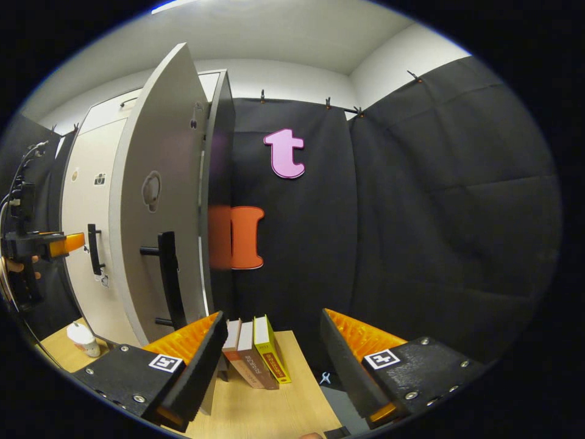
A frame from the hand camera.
> Looking at this photo, is the spot at pixel (166, 135) farther from the camera than the spot at pixel (379, 96)? Answer in JSON.
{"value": false}
> How far off is the spot at pixel (166, 135) from the spot at pixel (287, 317)? Report lengths in inches. Round it. Answer in JSON.
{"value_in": 17}
> Taking the spot at pixel (206, 306) as the closer one, how much farther is the spot at pixel (287, 317)? Report lengths in inches. Round it. Answer in JSON.
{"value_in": 8}
> I'd like to know the distance between the spot at pixel (283, 175) and the spot at pixel (206, 306). Report lengths in inches. Round it. Answer in JSON.
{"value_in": 12}
> Of the spot at pixel (362, 97) and the spot at pixel (159, 102), which has the smaller depth? Answer in JSON.
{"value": "spot at pixel (159, 102)"}
> What's the camera's distance to the spot at pixel (283, 175)? Report lengths in inches. Round it. Answer in JSON.
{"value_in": 15}
> Distance, the spot at pixel (379, 96) to the spot at pixel (362, 97)? Report lengths in inches. Round it. Answer in JSON.
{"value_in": 5}
